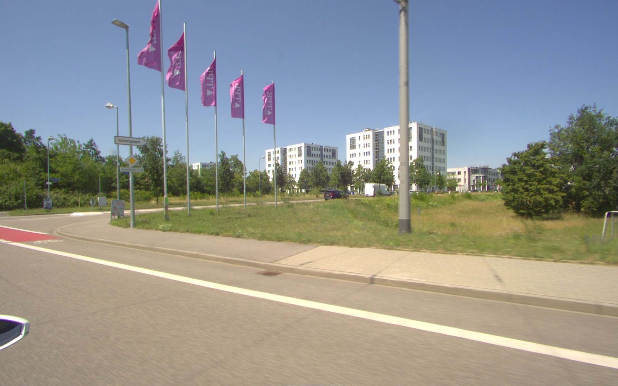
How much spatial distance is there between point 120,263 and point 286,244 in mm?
4293

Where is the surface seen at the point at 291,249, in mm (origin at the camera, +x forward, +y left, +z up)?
(8731, 488, -1349)

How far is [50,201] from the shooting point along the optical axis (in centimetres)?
3025

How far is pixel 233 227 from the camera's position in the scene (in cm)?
1335

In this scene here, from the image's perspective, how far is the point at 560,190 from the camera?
35.0 metres

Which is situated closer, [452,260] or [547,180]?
[452,260]

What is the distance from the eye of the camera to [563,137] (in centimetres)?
4112

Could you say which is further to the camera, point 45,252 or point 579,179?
point 579,179

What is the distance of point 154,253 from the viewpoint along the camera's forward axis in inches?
345

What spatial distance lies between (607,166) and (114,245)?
157 feet

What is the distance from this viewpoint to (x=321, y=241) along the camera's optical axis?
9432 millimetres

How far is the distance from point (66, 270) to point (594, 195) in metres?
48.9

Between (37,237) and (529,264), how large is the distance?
614 inches

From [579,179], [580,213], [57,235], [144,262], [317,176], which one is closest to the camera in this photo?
[144,262]

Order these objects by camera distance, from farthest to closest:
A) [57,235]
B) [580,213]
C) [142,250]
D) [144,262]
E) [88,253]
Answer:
[580,213] → [57,235] → [142,250] → [88,253] → [144,262]

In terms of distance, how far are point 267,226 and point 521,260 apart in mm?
9914

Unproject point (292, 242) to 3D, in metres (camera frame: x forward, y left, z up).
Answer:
(9.78, 0.53, -1.30)

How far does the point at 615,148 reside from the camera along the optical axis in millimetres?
39254

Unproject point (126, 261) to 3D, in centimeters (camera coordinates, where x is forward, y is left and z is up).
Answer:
(760, 441, -146)

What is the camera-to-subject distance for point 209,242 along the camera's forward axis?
33.4 ft

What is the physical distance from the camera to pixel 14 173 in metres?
35.4

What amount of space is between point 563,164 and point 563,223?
18.0 m

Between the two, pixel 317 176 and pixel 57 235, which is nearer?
pixel 57 235
